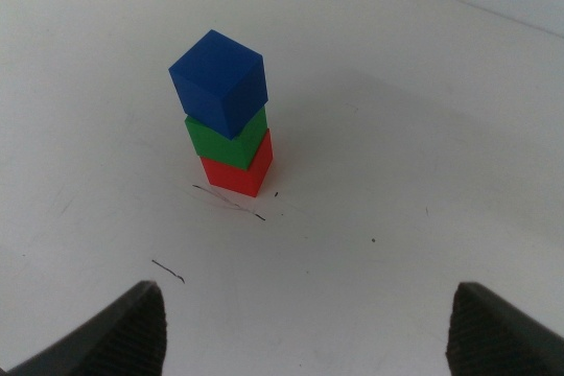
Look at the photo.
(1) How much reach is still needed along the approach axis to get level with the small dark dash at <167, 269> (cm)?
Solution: 27.9cm.
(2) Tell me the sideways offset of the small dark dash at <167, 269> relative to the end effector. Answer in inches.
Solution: 4.4in left.
